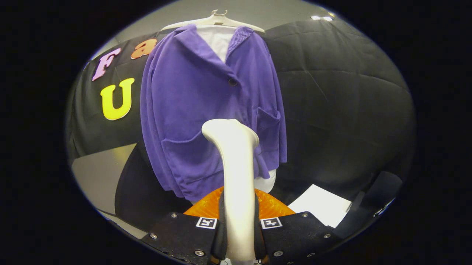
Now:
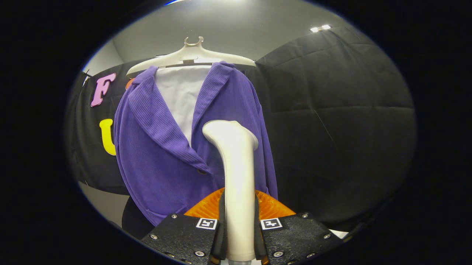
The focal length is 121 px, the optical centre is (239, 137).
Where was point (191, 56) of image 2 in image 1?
[220, 21]
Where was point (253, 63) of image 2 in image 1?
[263, 31]
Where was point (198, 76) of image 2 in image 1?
[228, 31]
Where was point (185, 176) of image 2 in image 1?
[218, 92]
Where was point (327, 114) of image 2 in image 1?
[319, 75]
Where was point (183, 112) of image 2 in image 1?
[219, 51]
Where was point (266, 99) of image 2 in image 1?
hidden
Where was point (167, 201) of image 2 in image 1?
[197, 120]
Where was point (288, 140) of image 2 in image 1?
[285, 96]
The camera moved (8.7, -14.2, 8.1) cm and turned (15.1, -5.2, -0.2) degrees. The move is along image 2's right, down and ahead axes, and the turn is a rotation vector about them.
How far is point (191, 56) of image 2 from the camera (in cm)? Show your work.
In image 1: (220, 21)
Lens distortion: too large to triangulate
Depth by eye ≈ 23.7 cm
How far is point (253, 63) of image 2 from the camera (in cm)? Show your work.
In image 1: (263, 31)
Lens distortion: too large to triangulate
Depth by eye ≈ 31.3 cm
